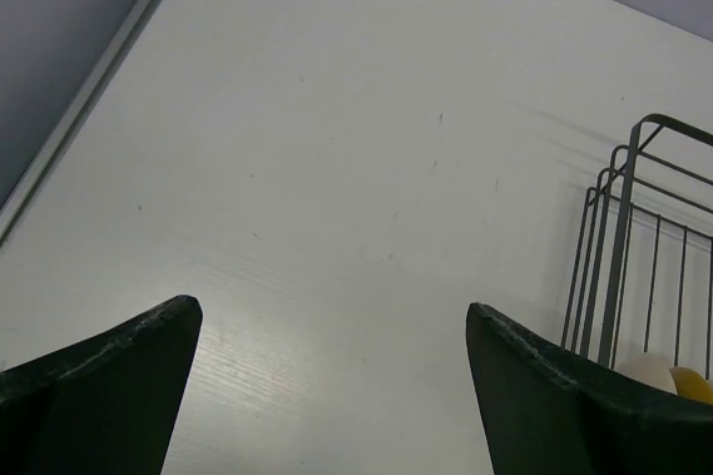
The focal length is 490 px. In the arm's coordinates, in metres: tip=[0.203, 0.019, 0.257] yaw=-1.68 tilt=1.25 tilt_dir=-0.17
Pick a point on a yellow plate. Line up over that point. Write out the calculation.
Yellow plate: at (691, 386)
Where the gripper would land: (278, 391)
Error right in the picture ≈ 0.255 m
Error up in the picture ≈ -0.001 m
Picture right, in the arm's axes = (cos(yaw), sin(yaw)) = (cos(-1.68), sin(-1.68)) = (-0.109, -0.994)
Picture up, in the arm's axes = (-sin(yaw), cos(yaw)) = (0.994, -0.109)
Move = error right × picture right + error up × picture up = 0.255 × (-0.109, -0.994) + (-0.001) × (0.994, -0.109) = (-0.029, -0.253) m
Goal = tip + move = (0.203, 0.019) + (-0.029, -0.253) = (0.174, -0.234) m
Length of the move = √((-0.029)² + (-0.253)²) = 0.255 m
Lined up before the move (within 0.02 m)? 0.255 ≥ 0.02, so no
